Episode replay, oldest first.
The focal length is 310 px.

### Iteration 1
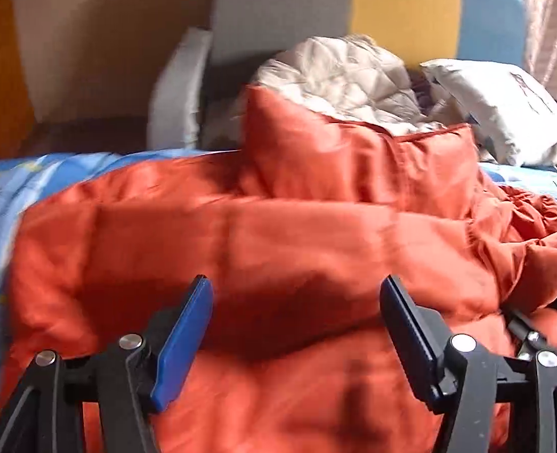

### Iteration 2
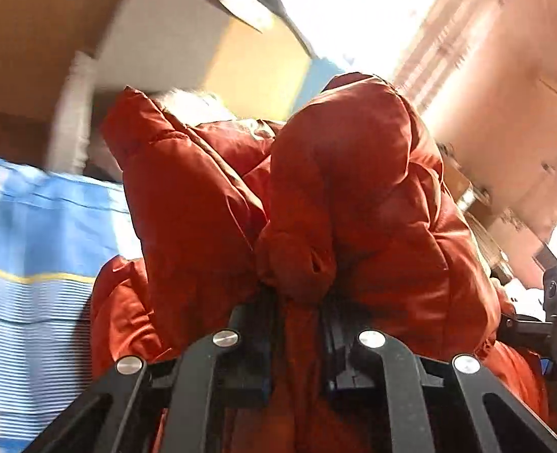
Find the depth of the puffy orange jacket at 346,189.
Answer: 10.4cm
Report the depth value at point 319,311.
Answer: 10.1cm
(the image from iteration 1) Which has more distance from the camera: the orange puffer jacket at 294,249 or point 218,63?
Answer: Point 218,63
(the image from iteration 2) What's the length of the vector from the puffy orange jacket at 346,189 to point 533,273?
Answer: 294.1cm
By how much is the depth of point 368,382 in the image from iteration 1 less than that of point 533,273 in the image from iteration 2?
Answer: 191.8cm
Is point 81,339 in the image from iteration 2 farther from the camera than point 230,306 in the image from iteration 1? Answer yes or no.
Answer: Yes
